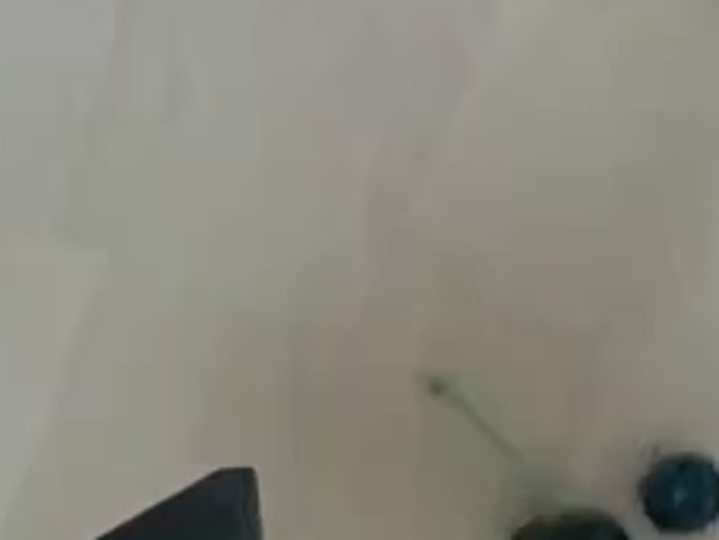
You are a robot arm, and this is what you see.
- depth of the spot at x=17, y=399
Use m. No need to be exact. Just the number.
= 0.20
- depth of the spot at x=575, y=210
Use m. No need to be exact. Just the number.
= 0.19
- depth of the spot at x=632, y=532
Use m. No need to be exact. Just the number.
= 0.19
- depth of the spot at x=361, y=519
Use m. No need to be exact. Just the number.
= 0.19
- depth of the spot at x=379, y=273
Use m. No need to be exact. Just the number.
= 0.19
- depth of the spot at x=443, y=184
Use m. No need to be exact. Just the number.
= 0.19
